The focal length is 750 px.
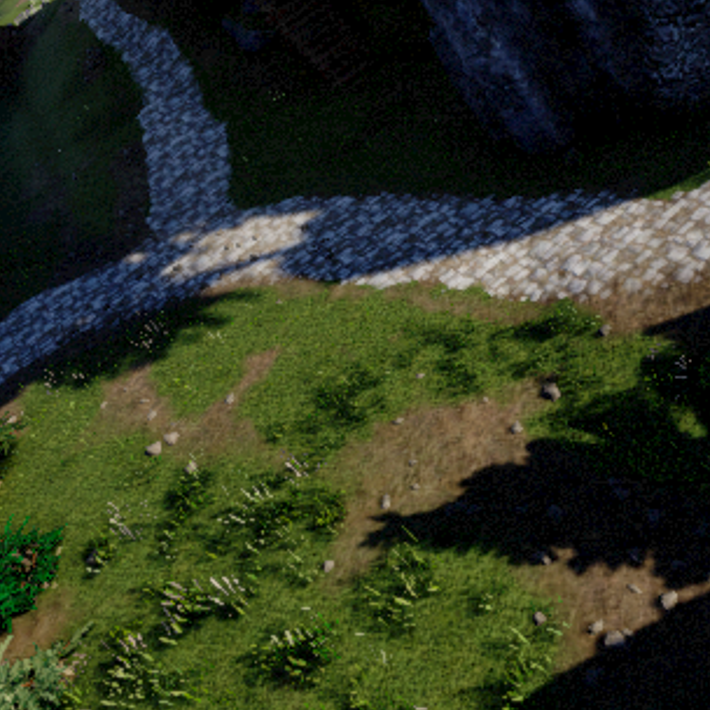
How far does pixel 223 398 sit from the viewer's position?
17.1 m

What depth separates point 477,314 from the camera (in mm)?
15107

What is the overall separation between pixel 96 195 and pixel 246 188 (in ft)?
20.0

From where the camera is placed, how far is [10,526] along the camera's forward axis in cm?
1744

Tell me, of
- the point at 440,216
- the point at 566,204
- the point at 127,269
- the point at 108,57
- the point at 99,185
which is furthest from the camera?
the point at 108,57

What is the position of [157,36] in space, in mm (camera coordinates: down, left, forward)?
(-11904, 7004, 29736)

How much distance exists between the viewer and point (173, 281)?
2140 centimetres

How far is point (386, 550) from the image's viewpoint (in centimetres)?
1220

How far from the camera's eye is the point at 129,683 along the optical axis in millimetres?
12971

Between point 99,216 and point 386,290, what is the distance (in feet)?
41.1

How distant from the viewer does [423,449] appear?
13442 millimetres

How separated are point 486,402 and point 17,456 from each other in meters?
11.6

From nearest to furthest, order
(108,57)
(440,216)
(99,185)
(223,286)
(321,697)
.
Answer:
(321,697)
(440,216)
(223,286)
(99,185)
(108,57)

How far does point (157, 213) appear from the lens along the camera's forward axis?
24291 millimetres

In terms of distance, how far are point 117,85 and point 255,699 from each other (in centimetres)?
2455

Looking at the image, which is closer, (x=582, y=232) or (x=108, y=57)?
(x=582, y=232)

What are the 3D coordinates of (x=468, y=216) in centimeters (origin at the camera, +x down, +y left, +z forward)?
(-328, -278, 1745)

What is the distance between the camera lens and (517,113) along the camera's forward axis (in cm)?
1709

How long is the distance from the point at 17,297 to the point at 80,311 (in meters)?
3.43

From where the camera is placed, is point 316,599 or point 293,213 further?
point 293,213

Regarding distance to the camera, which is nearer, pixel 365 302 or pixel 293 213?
pixel 365 302

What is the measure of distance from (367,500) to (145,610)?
435 cm

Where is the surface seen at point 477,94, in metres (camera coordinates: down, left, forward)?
(-6.38, -3.10, 18.03)
